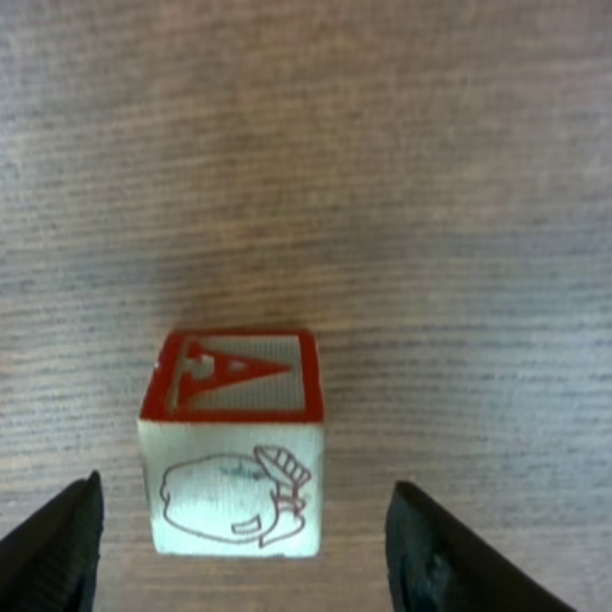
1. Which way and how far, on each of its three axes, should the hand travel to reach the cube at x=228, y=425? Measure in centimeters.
0.2 cm left; 2.1 cm up; 0.6 cm back
